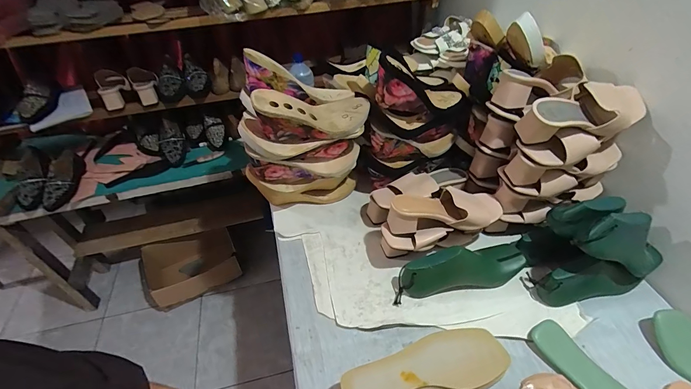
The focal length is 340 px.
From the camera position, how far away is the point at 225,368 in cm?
128.5

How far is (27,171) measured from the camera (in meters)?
1.013

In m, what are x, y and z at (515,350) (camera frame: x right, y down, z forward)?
(0.286, 0.263, 0.573)

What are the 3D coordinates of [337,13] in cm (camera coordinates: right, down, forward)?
(-2.4, -55.8, 105.0)

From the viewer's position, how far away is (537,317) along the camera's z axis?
0.608 m

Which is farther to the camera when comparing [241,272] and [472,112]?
[241,272]

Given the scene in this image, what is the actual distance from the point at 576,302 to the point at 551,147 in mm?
290

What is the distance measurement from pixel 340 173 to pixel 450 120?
26.7 cm

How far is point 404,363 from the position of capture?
19.38 inches

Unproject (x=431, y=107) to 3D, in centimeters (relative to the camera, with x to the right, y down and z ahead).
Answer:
(17.7, -17.8, 70.0)

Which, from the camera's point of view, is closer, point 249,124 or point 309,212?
point 249,124

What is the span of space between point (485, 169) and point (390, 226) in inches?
10.68

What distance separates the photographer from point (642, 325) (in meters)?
0.603

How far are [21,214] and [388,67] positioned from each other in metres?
1.167

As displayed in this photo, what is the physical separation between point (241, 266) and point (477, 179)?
113.9 cm

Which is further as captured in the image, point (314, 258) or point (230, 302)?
point (230, 302)

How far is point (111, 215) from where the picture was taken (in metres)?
1.581

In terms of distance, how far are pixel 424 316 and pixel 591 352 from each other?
275mm

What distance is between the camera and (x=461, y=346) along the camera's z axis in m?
0.503

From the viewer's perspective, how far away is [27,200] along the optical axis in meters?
1.007

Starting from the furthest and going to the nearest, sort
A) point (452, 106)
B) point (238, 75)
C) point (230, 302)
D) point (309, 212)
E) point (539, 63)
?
1. point (230, 302)
2. point (238, 75)
3. point (309, 212)
4. point (452, 106)
5. point (539, 63)

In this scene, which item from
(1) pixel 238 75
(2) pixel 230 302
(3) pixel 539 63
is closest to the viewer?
(3) pixel 539 63

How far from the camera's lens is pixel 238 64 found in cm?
111.6
